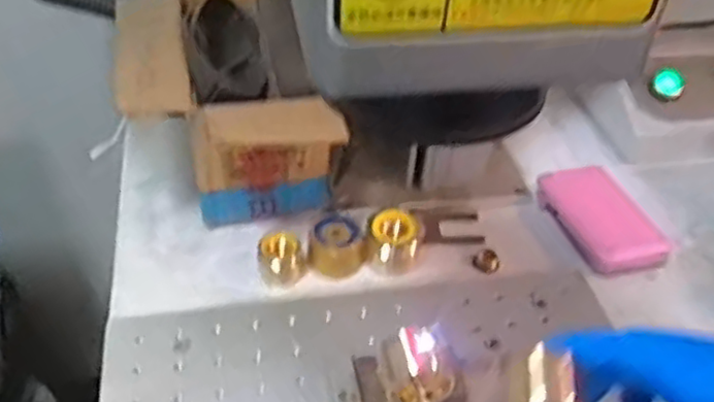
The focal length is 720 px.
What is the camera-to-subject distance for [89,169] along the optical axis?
2.979 ft

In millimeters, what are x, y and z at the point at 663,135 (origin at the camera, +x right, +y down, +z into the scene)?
(277, -59, 645)

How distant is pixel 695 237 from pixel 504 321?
205 millimetres

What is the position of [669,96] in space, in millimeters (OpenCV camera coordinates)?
(288, -97, 660)

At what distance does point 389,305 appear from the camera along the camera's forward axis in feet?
1.662

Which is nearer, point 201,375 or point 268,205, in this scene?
point 201,375

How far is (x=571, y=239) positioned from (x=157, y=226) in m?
0.326

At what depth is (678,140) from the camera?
2.113 ft

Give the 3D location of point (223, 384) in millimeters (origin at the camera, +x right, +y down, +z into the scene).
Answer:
(-84, 116, 452)

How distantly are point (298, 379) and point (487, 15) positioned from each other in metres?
0.323

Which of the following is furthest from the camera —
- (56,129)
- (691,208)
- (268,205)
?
(56,129)

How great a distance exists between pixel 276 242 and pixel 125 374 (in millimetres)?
135

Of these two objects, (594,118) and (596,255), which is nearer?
(596,255)

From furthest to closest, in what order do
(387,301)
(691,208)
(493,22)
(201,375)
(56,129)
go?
(56,129), (691,208), (387,301), (201,375), (493,22)

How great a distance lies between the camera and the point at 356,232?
1.760 ft

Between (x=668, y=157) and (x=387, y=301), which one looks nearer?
(x=387, y=301)

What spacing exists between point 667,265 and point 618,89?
185 mm

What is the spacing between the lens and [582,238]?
0.559 metres

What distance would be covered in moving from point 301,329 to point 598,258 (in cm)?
23.8

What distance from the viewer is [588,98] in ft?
2.310

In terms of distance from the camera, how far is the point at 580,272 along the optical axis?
21.39 inches

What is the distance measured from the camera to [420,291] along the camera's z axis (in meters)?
0.520

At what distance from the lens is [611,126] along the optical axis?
0.668 meters
